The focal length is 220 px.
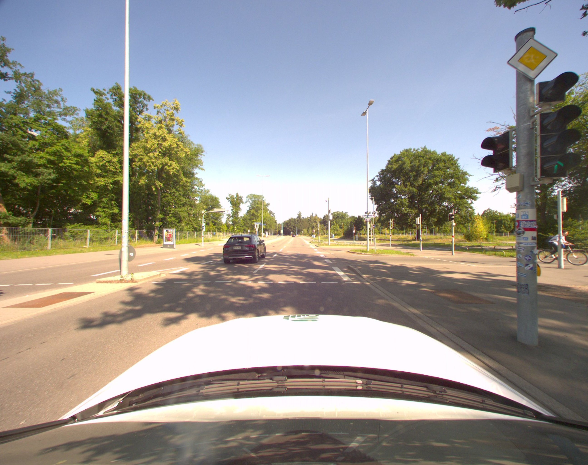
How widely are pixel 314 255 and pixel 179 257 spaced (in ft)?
32.3

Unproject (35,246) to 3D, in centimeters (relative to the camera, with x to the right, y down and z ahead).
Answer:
(-2306, 128, 1935)

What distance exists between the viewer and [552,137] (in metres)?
2.70

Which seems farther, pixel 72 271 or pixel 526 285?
pixel 72 271

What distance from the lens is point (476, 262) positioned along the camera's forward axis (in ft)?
40.2

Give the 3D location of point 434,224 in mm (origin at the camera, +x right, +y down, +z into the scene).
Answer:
(30044, -1439, 48472)

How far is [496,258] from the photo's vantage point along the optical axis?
47.8 ft

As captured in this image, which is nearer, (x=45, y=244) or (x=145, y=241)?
(x=45, y=244)

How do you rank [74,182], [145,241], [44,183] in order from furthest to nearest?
[145,241], [74,182], [44,183]

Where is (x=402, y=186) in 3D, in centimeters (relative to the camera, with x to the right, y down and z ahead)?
(1997, -837, 4222)

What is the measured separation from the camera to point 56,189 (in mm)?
22850

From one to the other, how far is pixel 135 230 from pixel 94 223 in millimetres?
5877

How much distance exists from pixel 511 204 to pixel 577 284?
19017mm

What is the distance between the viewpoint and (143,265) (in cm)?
1192

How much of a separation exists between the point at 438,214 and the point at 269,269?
4240 cm

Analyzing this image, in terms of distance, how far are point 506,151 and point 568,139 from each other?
0.69 metres

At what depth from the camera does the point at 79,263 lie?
44.4 feet

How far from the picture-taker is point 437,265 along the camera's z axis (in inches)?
400

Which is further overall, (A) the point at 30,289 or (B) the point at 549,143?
(A) the point at 30,289

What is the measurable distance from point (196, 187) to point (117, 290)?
4941 centimetres

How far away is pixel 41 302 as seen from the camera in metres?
5.20

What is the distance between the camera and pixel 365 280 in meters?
7.23

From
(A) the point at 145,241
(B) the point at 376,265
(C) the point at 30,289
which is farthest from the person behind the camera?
(A) the point at 145,241
